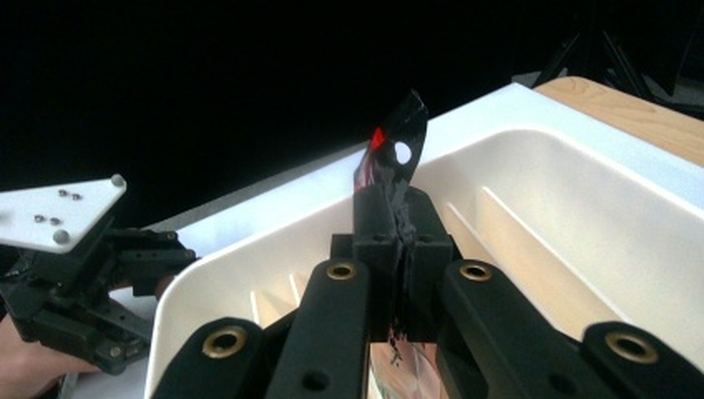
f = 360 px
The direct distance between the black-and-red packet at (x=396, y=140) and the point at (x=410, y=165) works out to 0.010m.
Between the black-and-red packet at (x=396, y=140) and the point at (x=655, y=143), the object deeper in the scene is the point at (x=655, y=143).
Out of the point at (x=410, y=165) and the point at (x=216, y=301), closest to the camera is the point at (x=410, y=165).
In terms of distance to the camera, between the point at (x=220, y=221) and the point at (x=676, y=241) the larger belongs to the point at (x=220, y=221).
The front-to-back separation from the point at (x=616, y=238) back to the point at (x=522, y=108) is 0.195m.
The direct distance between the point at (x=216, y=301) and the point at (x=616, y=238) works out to 0.218m.
